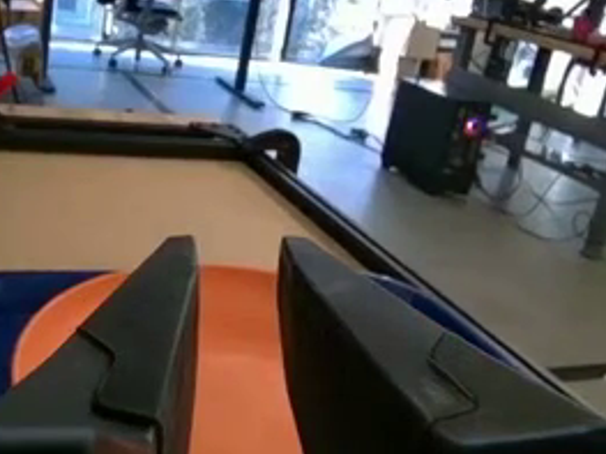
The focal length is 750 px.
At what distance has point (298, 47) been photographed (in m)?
5.385

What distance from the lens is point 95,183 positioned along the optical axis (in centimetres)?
71.6

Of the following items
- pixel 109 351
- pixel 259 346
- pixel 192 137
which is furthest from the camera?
pixel 192 137

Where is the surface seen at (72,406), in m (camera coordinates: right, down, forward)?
(-0.019, 0.015, 0.061)

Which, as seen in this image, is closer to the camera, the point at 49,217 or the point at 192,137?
the point at 49,217

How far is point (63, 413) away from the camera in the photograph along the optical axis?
0.060 metres

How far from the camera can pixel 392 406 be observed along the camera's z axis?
0.067m

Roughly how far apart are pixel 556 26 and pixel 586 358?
185.3 centimetres

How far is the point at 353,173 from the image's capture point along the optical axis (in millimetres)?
3792

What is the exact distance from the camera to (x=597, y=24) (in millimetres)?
3666

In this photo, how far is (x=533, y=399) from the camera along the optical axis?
0.218 feet

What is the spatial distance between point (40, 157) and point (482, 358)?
746mm

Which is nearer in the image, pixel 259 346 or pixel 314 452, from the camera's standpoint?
pixel 314 452

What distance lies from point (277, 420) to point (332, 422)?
1.179 ft

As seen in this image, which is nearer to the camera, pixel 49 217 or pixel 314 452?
pixel 314 452

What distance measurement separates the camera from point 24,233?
58.3 centimetres

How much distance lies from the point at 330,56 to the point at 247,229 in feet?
16.305

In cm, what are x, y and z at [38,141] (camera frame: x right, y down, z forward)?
(-28.8, -9.2, 77.5)

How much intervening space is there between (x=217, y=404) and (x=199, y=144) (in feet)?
1.653

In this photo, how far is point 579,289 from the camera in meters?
3.046

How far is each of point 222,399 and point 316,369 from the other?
1.180 ft

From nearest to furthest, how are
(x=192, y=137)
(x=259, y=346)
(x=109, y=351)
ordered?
(x=109, y=351)
(x=259, y=346)
(x=192, y=137)

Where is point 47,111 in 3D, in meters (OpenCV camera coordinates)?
(-0.312, -0.140, 0.870)
